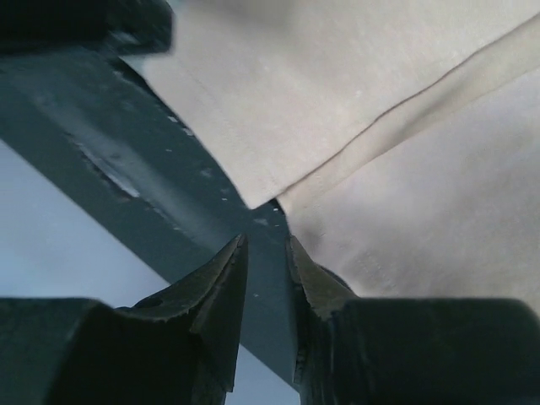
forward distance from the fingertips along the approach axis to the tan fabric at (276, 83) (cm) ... 5.9
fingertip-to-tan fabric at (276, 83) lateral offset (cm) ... 0.5 to the right
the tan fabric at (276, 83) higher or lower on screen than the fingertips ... higher
